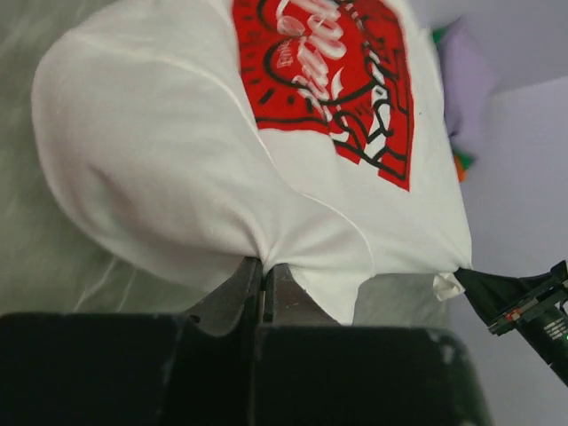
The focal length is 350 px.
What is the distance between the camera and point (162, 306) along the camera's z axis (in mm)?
304

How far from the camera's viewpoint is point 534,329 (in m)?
0.437

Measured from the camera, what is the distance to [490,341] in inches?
29.07

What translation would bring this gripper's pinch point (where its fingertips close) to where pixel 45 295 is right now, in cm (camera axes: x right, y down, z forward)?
(-16.2, 3.9, 9.3)

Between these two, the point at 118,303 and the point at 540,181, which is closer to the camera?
the point at 118,303

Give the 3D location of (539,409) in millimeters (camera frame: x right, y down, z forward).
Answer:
(497, 376, 667)

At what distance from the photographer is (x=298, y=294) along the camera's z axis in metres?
0.094

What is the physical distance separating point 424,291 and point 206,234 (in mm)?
651

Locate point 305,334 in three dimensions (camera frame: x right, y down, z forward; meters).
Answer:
(0.002, 0.011, 0.033)

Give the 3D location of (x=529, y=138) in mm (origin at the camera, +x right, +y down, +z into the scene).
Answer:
(546, -171, 760)

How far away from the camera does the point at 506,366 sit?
2.335 ft

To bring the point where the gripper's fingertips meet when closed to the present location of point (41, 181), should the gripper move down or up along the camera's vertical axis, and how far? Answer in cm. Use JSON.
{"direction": "up", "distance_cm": 4.2}

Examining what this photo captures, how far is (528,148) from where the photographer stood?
2.487 ft

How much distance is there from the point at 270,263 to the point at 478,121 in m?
0.791

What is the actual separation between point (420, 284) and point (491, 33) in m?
0.483

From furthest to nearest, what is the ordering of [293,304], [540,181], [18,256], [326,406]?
[540,181] → [18,256] → [293,304] → [326,406]

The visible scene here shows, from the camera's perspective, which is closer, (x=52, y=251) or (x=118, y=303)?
(x=52, y=251)

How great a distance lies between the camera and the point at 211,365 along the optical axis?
0.048 m

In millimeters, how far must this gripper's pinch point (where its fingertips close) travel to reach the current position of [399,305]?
535

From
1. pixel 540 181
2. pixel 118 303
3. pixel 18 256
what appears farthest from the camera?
pixel 540 181

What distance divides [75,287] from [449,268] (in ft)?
1.447

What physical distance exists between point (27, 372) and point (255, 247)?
109mm

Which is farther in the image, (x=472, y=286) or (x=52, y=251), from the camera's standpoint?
(x=472, y=286)

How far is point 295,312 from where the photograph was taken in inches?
3.18

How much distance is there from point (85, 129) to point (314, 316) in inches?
5.51

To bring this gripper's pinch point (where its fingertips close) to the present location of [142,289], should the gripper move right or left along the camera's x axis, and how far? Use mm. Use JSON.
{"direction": "left", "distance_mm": 112}

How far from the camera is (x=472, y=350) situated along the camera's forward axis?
29.78 inches
